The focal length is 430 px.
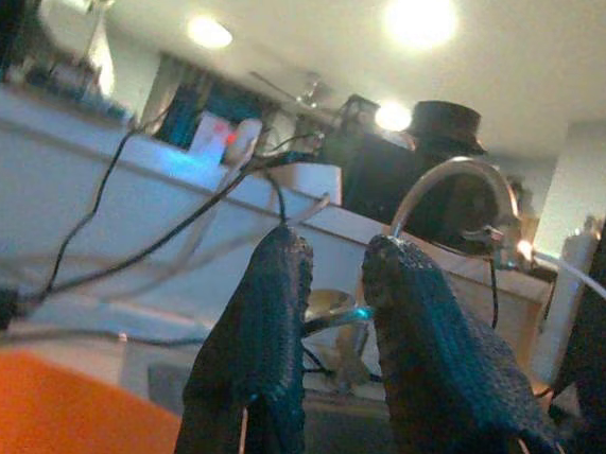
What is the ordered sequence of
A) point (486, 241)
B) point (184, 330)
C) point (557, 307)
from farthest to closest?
point (557, 307)
point (184, 330)
point (486, 241)

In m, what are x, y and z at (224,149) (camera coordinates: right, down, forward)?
(-0.109, -0.109, 0.591)

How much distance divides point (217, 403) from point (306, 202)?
1.676 ft

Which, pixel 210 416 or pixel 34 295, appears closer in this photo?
pixel 210 416

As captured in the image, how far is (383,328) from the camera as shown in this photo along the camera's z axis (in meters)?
0.08

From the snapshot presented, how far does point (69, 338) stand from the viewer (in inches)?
18.57

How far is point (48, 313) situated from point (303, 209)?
0.32m

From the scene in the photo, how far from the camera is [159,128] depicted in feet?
1.88

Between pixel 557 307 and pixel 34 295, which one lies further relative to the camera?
pixel 557 307

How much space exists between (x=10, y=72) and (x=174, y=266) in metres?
0.27

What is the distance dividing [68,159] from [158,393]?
0.28 metres

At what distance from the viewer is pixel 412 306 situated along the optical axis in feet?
0.24

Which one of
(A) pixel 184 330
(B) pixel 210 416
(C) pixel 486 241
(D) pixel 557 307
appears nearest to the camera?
(B) pixel 210 416

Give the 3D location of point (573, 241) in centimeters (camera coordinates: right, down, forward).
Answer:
(44.8, 2.4, 70.5)

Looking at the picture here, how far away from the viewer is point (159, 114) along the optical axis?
0.57 metres

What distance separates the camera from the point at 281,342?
6.6cm

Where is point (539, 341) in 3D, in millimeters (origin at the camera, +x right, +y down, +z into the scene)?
(386, 186, 699)

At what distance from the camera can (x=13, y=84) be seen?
44.1 centimetres

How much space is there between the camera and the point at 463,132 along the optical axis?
815mm

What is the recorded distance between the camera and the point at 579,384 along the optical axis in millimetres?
614

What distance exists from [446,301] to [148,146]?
19.03 inches

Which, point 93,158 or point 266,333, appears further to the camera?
point 93,158

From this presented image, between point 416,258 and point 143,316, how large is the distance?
1.645 feet
